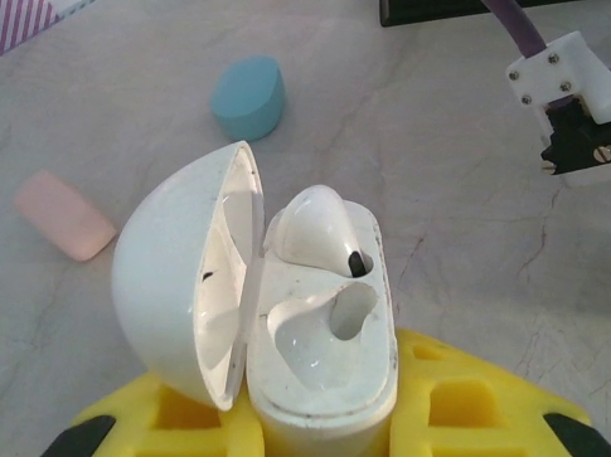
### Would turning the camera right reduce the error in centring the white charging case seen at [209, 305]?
no

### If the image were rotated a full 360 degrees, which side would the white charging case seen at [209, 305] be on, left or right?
left

